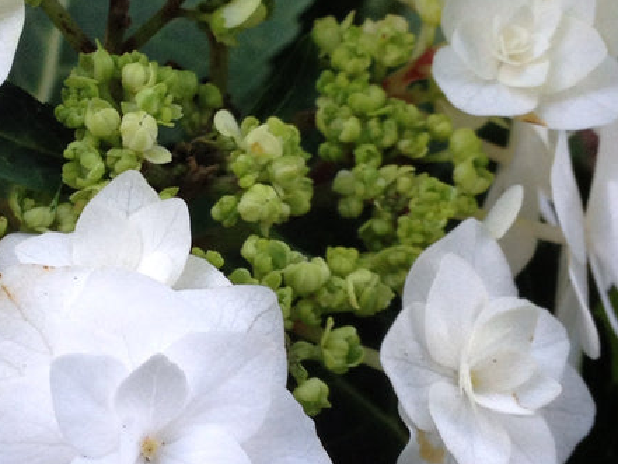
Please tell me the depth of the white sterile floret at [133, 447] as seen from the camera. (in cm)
20.9 centimeters

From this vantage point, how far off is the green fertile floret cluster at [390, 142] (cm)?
25.5 centimeters

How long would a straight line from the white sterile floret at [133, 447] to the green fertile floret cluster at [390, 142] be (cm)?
7.0 centimeters

